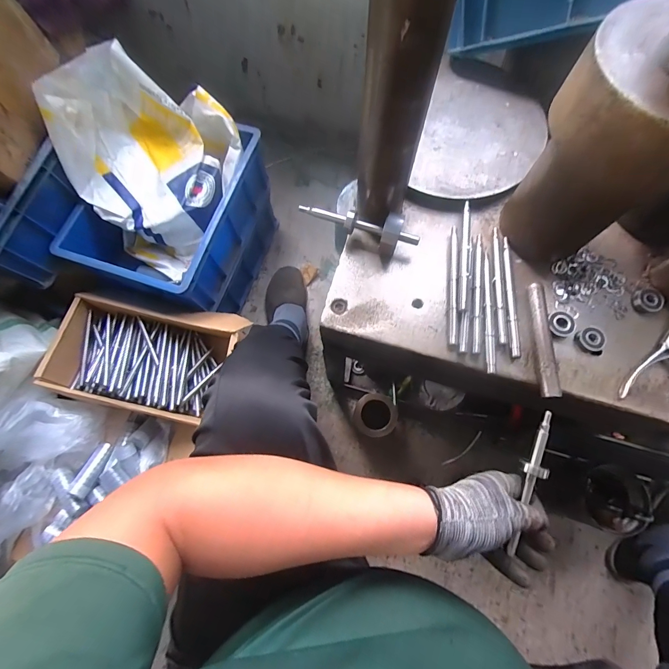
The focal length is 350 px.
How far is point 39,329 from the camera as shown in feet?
2.435

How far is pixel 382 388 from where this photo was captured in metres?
0.852

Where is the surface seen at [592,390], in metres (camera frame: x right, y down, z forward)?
(0.308, 0.067, 0.415)

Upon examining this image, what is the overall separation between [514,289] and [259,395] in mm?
344

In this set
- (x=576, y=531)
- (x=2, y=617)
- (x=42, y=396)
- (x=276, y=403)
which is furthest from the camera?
(x=576, y=531)

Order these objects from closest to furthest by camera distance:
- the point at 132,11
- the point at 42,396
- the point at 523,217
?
the point at 523,217
the point at 42,396
the point at 132,11

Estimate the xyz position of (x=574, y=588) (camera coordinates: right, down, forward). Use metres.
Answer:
(0.497, 0.527, 0.720)

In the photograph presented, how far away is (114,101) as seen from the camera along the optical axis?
686 millimetres

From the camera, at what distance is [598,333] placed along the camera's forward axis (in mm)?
424

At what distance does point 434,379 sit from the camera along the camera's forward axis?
2.675 ft

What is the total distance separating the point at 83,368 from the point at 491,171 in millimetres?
829

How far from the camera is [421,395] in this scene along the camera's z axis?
0.829 meters

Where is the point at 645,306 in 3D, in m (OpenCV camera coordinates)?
(0.389, -0.035, 0.435)

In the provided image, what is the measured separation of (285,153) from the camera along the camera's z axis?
1.100 meters

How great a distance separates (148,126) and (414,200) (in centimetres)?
61.3

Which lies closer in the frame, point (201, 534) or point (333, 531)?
point (201, 534)

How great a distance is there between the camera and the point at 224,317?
0.733 meters

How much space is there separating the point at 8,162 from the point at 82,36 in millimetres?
431

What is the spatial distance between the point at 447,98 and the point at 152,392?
72.7cm

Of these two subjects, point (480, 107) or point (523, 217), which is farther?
point (480, 107)

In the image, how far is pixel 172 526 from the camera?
0.894 feet

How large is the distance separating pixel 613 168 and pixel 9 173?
33.13 inches

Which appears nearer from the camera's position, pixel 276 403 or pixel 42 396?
pixel 276 403
